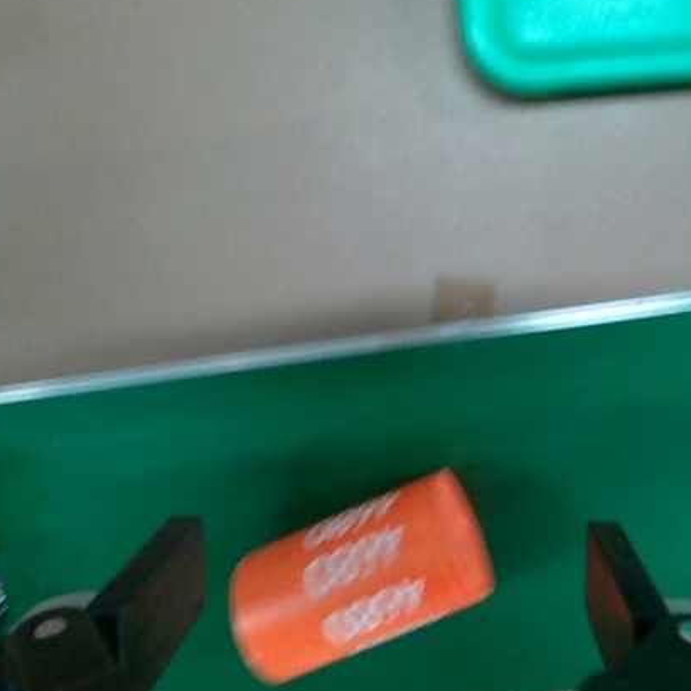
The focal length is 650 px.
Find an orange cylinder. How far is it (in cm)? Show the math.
Pixel: (359, 573)
Edges: (233, 633), (481, 526)
Size in the image = √((481 - 233)² + (633 - 526)²) = 270 px
True size ≈ 8.4 cm
Distance = focal length · true size / size in the image = 650 · 8.4 / 270 = 20.2 cm
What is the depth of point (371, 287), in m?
0.307
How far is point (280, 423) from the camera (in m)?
0.243
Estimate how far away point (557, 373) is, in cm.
23.9
